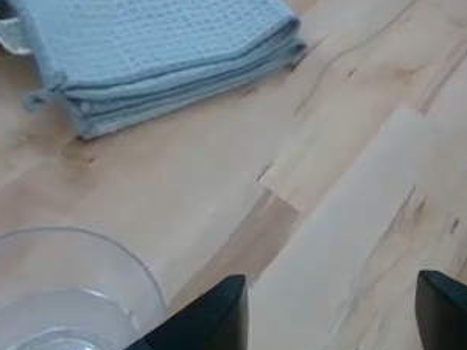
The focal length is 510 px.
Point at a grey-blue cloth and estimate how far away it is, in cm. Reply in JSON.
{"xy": [145, 44], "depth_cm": 31.3}
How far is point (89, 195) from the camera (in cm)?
27.2
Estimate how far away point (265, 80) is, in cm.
36.1
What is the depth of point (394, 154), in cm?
36.3
